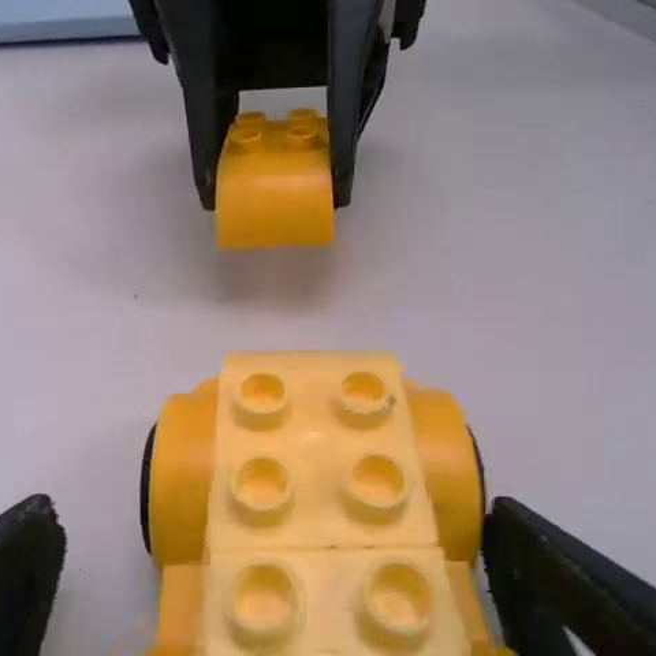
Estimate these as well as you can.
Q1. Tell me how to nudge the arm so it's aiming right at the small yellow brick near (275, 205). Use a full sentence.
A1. Lining up the fingers on the small yellow brick near (275, 205) means moving them 0.2 centimeters right and 4.1 centimeters up.

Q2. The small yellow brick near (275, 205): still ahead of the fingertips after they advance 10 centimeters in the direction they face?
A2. no

